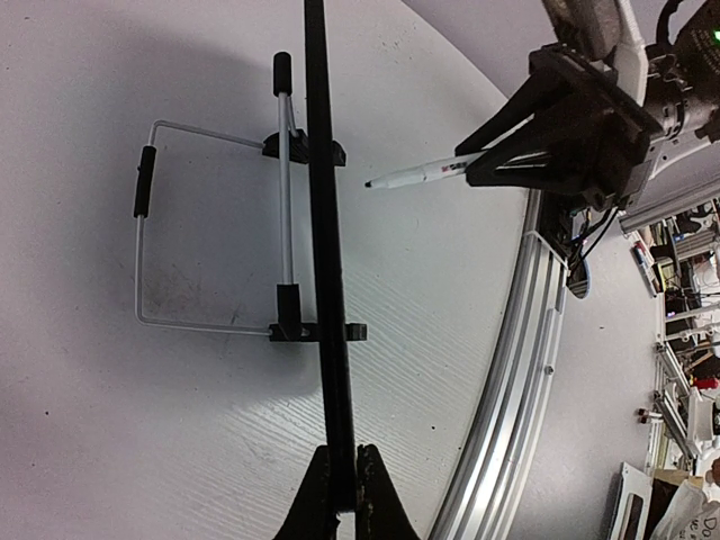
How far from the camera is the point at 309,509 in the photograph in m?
0.06

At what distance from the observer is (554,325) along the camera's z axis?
43.7 centimetres

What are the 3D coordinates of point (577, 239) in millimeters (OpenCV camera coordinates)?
(352, -37, 522)

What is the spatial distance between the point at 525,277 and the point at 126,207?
0.43 m

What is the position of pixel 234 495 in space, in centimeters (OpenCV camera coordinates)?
(-8.1, 16.2, 22.6)

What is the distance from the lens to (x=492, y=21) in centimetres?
52.0

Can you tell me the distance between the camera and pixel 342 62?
15.94 inches

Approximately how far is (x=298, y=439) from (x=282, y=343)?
0.07 metres

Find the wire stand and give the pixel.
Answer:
(141, 259)

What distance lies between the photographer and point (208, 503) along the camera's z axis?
0.21 m

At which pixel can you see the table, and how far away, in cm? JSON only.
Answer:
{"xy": [135, 449], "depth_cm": 20.4}

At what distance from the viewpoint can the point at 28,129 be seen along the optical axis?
0.22 meters

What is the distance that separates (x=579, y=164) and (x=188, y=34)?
14.34 inches

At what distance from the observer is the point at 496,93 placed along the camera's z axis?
1.887ft

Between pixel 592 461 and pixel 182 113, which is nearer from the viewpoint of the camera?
pixel 182 113

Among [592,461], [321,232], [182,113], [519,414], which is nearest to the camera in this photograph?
[321,232]

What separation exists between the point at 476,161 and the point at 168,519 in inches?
11.68

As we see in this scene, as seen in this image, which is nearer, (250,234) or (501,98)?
(250,234)

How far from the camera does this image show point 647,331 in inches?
25.12
